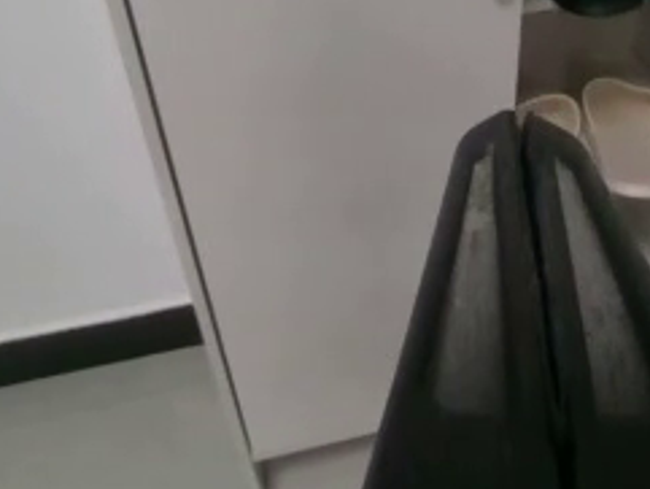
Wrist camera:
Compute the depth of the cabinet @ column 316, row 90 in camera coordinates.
Approximately 57.3 centimeters.
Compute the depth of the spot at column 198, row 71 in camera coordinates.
Approximately 54.2 centimeters.
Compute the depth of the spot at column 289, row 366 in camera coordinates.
Approximately 77.6 centimeters.
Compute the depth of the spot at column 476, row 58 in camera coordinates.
Approximately 58.1 centimeters.
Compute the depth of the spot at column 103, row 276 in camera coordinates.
Approximately 105.0 centimeters.
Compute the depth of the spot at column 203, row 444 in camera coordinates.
Approximately 105.6 centimeters.
